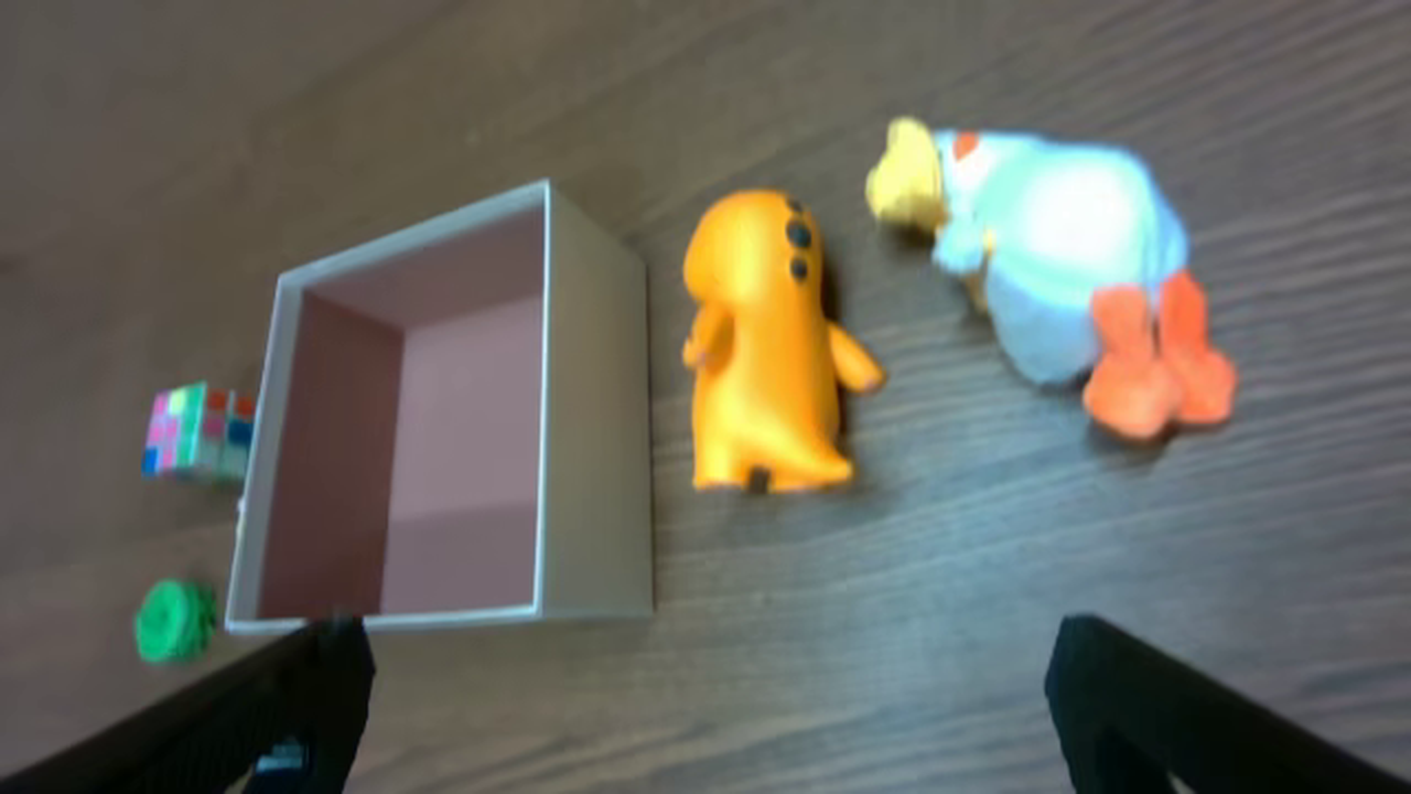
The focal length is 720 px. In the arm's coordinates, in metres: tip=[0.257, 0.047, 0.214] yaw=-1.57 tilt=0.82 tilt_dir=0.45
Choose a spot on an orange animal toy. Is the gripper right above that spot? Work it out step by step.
Orange animal toy: pixel (772, 356)
Going straight down, the gripper lands at: (934, 626)
Error right in the image ≈ -0.048 m
Error up in the image ≈ 0.106 m
Image right, in the arm's axes = (cos(yaw), sin(yaw)) = (cos(-1.57), sin(-1.57)) = (0.001, -1.000)
Image up, in the arm's axes = (-sin(yaw), cos(yaw)) = (1.000, 0.001)
Move = error right · image right + error up · image up = -0.048 · (0.001, -1.000) + 0.106 · (1.000, 0.001) = (0.106, 0.048) m
Goal = tip + move = (0.257, 0.047) + (0.106, 0.048) = (0.363, 0.095) m
Distance to move = √(0.106² + 0.048²) = 0.116 m
Lined up (within 0.02 m)? 0.116 ≥ 0.02, so no
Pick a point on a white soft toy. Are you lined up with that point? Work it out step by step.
White soft toy: pixel (1050, 219)
Going straight down, the gripper lands at: (934, 626)
Error right in the image ≈ 0.060 m
Error up in the image ≈ 0.136 m
Image right, in the arm's axes = (cos(yaw), sin(yaw)) = (cos(-1.57), sin(-1.57)) = (0.001, -1.000)
Image up, in the arm's axes = (-sin(yaw), cos(yaw)) = (1.000, 0.001)
Move = error right · image right + error up · image up = 0.060 · (0.001, -1.000) + 0.136 · (1.000, 0.001) = (0.136, -0.060) m
Goal = tip + move = (0.257, 0.047) + (0.136, -0.060) = (0.393, -0.013) m
Distance to move = √(0.136² + (-0.060)²) = 0.149 m
Lined up (within 0.02 m)? 0.149 ≥ 0.02, so no
